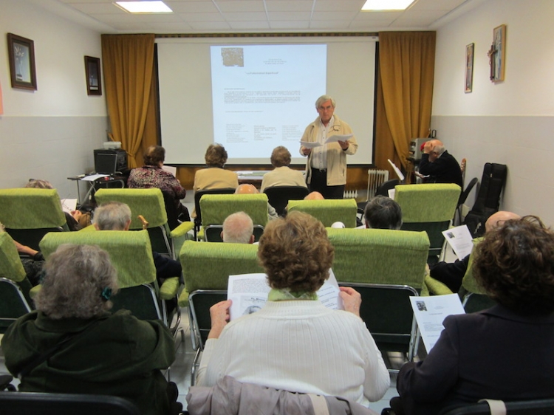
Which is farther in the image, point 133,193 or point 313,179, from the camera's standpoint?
point 313,179

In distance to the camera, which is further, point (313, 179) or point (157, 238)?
point (313, 179)

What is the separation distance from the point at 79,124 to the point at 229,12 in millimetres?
2648

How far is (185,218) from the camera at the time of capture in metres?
4.21

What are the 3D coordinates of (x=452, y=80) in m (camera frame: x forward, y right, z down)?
(5.83, 2.42, -1.76)

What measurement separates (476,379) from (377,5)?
5.07 meters

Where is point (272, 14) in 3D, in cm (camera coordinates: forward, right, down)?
(547, -6, -250)

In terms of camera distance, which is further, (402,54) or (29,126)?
(402,54)

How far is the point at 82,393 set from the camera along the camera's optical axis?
1.08 m

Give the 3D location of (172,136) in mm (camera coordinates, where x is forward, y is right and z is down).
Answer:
(6859, -1698, -1146)

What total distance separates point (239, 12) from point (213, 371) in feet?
16.8

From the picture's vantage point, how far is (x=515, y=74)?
421cm

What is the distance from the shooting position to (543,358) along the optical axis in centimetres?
102

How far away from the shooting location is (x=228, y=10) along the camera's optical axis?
5.25m

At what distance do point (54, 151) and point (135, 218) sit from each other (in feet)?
9.72

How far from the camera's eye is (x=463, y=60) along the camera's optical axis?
5.46 m

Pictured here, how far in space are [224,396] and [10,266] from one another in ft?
5.14

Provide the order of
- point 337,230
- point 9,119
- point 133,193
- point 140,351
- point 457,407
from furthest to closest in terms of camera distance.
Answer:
point 9,119, point 133,193, point 337,230, point 140,351, point 457,407

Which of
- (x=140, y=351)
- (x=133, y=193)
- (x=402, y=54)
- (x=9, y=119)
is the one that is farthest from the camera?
(x=402, y=54)

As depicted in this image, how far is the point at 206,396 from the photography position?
1.03 meters

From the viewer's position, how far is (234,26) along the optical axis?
20.1 ft

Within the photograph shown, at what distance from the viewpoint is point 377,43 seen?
6449 millimetres

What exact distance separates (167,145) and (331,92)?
277cm
